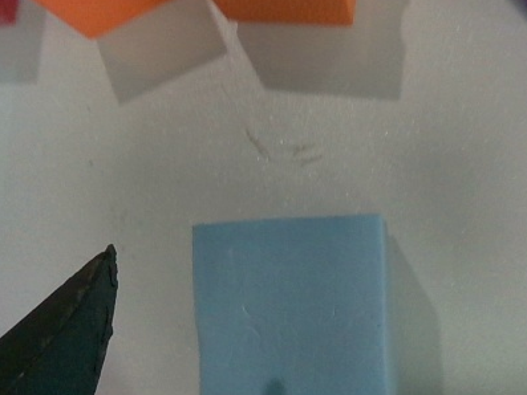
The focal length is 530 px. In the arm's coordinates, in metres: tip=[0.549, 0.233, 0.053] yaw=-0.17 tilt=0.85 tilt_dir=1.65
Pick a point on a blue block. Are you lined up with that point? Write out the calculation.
Blue block: pixel (294, 326)
Where the gripper would land if it went straight down: (350, 272)
Gap right in the image ≈ -0.017 m
Gap up in the image ≈ -0.015 m
Image right, in the arm's axes = (cos(yaw), sin(yaw)) = (cos(-0.17), sin(-0.17)) = (0.986, -0.169)
Image up, in the arm's axes = (-sin(yaw), cos(yaw)) = (0.169, 0.986)
Move = gap right × image right + gap up × image up = -0.017 × (0.986, -0.169) + (-0.015) × (0.169, 0.986) = (-0.019, -0.012) m
Goal = tip + move = (0.549, 0.233) + (-0.019, -0.012) = (0.530, 0.221) m
Distance to move = √((-0.019)² + (-0.012)²) = 0.022 m
Lined up (within 0.02 m)? 0.022 ≥ 0.02, so no
